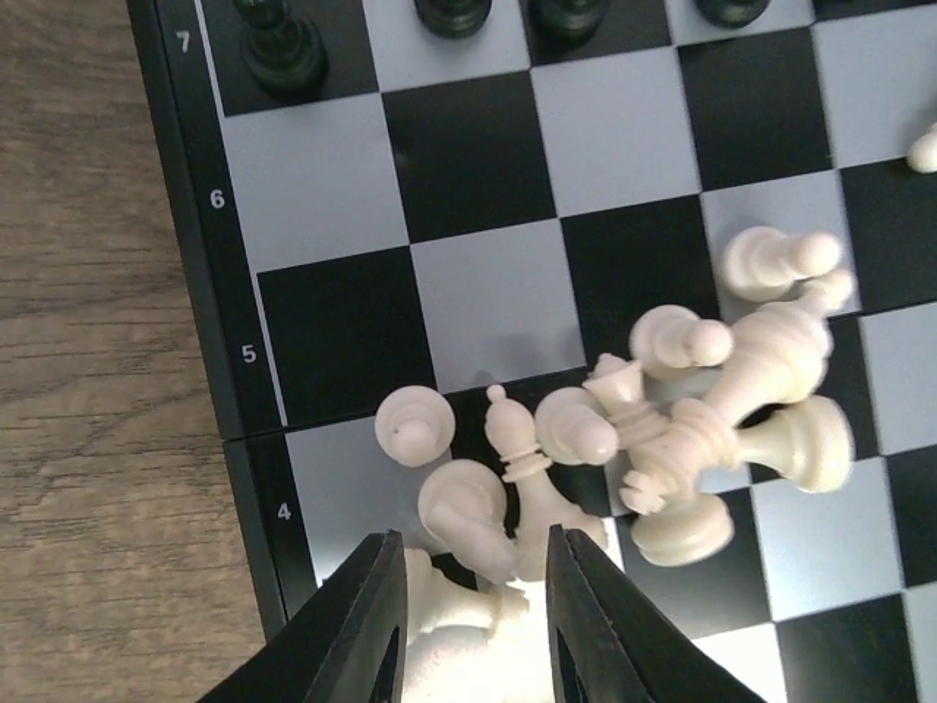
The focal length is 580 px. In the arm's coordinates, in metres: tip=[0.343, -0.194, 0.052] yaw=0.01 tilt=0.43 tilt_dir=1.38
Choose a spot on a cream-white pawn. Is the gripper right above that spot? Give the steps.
Cream-white pawn: pixel (463, 498)
Going straight down, the gripper lands at: (475, 556)
Gap right in the picture ≈ -0.002 m
Gap up in the picture ≈ 0.008 m
Picture right, in the arm's axes = (cos(yaw), sin(yaw)) = (cos(0.01), sin(0.01)) = (1.000, 0.010)
Picture up, in the arm's axes = (-sin(yaw), cos(yaw)) = (-0.010, 1.000)
Move = gap right × picture right + gap up × picture up = -0.002 × (1.000, 0.010) + 0.008 × (-0.010, 1.000) = (-0.002, 0.008) m
New position = tip + move = (0.343, -0.194) + (-0.002, 0.008) = (0.341, -0.186) m
Distance to move = √((-0.002)² + 0.008²) = 0.008 m
Lined up (within 0.02 m)? 0.008 < 0.02, so yes
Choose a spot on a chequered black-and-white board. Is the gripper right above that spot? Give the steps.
Chequered black-and-white board: pixel (460, 223)
Going straight down, the gripper lands at: (475, 556)
Gap right in the picture ≈ -0.001 m
Gap up in the picture ≈ 0.062 m
Picture right, in the arm's axes = (cos(yaw), sin(yaw)) = (cos(0.01), sin(0.01)) = (1.000, 0.010)
Picture up, in the arm's axes = (-sin(yaw), cos(yaw)) = (-0.010, 1.000)
Move = gap right × picture right + gap up × picture up = -0.001 × (1.000, 0.010) + 0.062 × (-0.010, 1.000) = (-0.002, 0.062) m
New position = tip + move = (0.343, -0.194) + (-0.002, 0.062) = (0.341, -0.132) m
Distance to move = √((-0.002)² + 0.062²) = 0.062 m
Lined up (within 0.02 m)? 0.062 ≥ 0.02, so no
